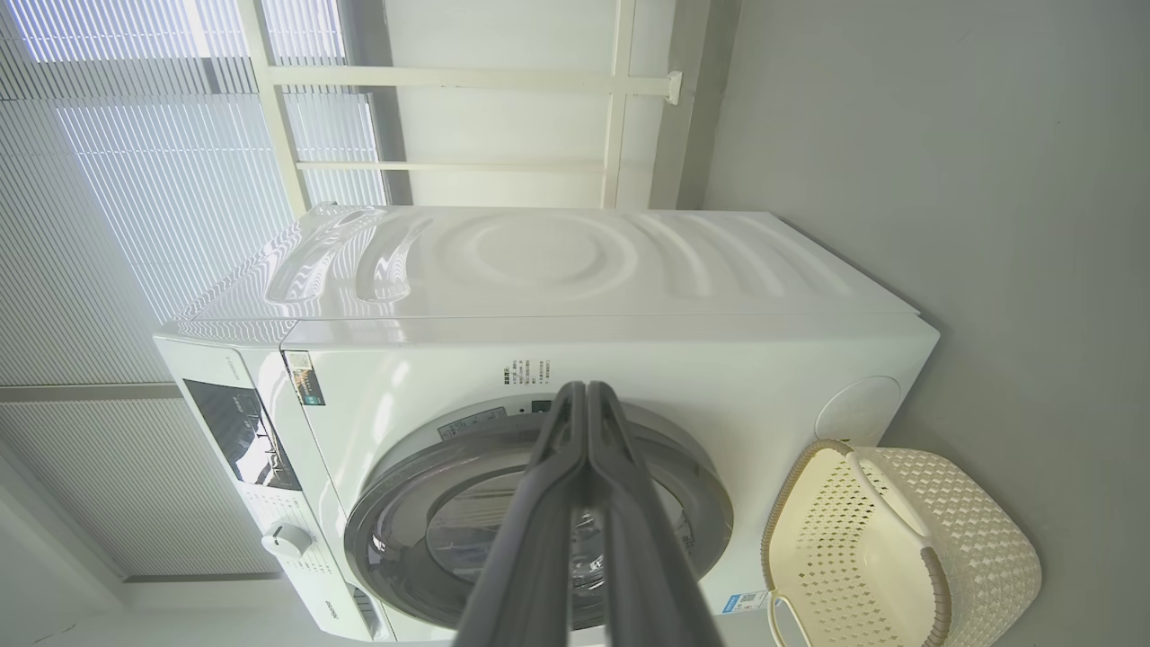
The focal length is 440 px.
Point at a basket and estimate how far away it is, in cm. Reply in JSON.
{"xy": [900, 560], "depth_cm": 57.6}
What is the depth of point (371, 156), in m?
1.287
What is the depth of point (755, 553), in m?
0.704
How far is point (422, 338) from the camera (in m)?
0.434
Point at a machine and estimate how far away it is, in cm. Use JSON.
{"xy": [373, 358], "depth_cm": 42.6}
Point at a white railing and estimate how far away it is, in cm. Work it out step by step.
Location: (616, 84)
Edge pixels: (262, 108), (625, 108)
Span in the image = 625 − 262 = 363 px
Actual span ≈ 94.3 cm
Distance = focal length × actual span / span in the image = 440 × 94.3 / 363 = 114.3 cm
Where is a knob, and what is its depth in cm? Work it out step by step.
Location: (285, 540)
Edge pixels: (266, 531), (305, 550)
Span in the image = √((305 − 266)² + (550 − 531)²) = 43 px
Actual span ≈ 5.7 cm
Distance = focal length × actual span / span in the image = 440 × 5.7 / 43 = 58.3 cm
